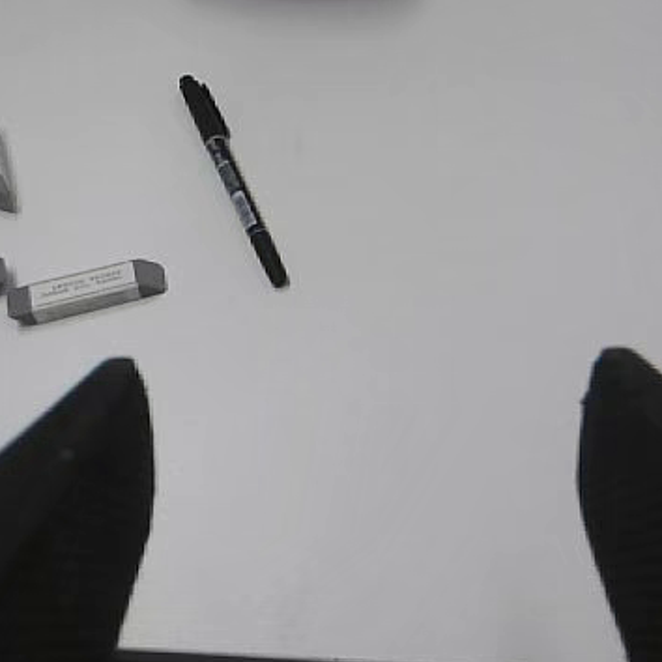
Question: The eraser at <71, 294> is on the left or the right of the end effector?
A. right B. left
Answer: B

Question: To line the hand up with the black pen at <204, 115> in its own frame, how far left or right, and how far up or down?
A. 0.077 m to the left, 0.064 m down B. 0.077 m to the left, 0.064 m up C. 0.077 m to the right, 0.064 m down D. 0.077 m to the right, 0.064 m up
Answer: A

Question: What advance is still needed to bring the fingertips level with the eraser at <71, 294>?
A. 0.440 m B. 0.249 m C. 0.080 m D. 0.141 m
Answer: B

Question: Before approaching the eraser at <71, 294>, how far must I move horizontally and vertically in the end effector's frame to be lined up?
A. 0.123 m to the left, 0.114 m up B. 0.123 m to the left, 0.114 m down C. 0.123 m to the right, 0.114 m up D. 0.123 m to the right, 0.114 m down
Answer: B

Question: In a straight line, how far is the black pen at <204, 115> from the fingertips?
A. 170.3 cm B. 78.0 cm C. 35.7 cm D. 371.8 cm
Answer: C

